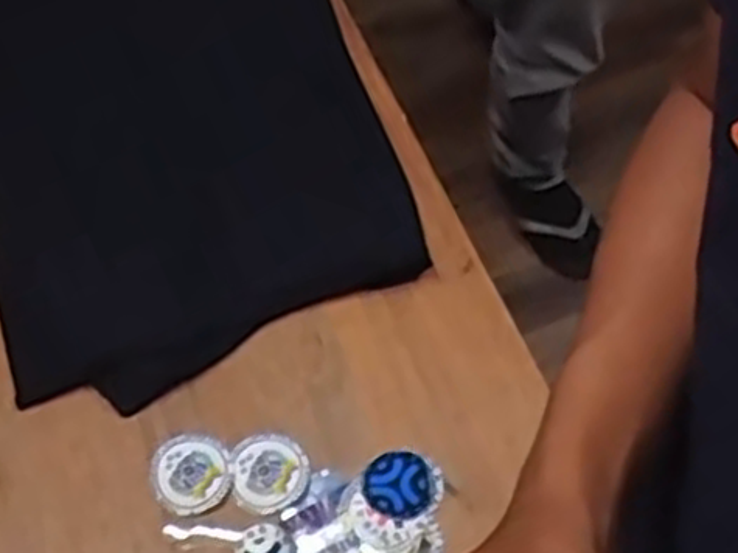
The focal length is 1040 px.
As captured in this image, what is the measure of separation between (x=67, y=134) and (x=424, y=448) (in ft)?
1.49

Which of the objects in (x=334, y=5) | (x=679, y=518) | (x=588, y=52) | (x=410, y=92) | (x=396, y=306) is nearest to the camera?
(x=679, y=518)

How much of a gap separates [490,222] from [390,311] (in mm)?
951

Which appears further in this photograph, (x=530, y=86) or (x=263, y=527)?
(x=530, y=86)

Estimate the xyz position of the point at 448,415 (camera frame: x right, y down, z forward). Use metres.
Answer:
(0.060, 0.106, 0.793)

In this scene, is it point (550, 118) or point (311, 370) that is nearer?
point (311, 370)

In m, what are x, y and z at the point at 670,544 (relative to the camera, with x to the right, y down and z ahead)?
(0.139, 0.124, 0.479)

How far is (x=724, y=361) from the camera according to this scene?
1.372ft

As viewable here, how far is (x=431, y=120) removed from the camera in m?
1.86

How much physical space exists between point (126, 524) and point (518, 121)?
1068mm

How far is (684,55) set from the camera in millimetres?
1889

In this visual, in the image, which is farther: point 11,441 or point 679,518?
point 11,441

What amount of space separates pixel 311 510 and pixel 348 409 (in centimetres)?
8.4

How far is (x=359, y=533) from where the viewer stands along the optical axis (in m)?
0.75

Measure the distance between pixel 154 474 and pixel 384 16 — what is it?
138.2 centimetres

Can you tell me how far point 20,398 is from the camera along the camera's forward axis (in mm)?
829

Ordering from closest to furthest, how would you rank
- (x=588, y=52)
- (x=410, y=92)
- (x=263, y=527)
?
(x=263, y=527)
(x=588, y=52)
(x=410, y=92)

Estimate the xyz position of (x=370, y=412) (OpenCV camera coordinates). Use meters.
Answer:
(0.001, 0.104, 0.799)

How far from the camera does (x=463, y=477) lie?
0.77 metres

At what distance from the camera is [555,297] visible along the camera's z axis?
1.74 metres

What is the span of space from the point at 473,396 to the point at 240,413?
7.07 inches

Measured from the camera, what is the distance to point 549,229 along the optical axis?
1.76 m

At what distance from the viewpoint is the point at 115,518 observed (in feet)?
2.54
